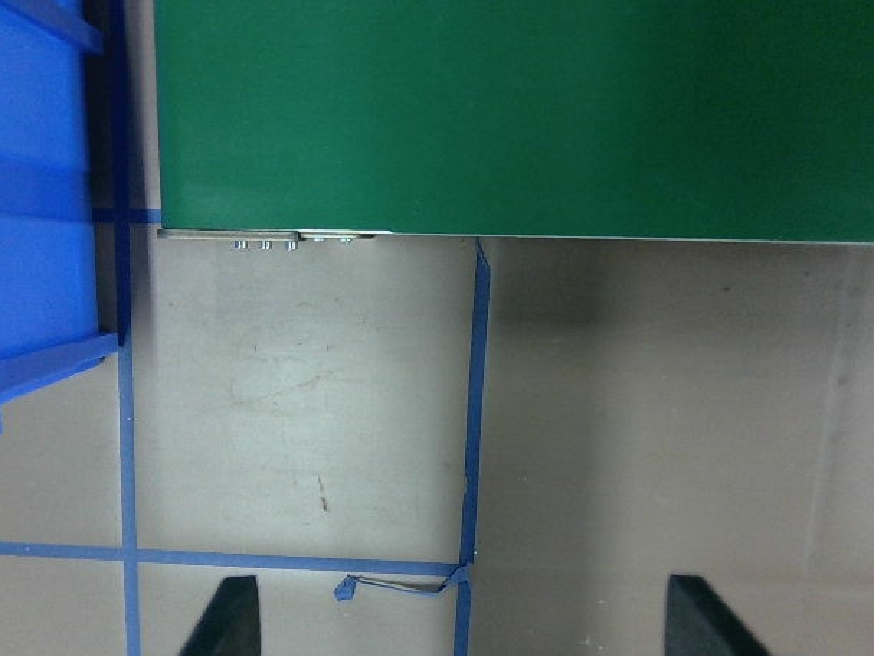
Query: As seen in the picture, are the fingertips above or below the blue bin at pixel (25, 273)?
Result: below
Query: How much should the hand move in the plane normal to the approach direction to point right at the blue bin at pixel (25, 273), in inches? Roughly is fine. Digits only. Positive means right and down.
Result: -9, -3
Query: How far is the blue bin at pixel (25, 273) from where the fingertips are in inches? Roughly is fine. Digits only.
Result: 12
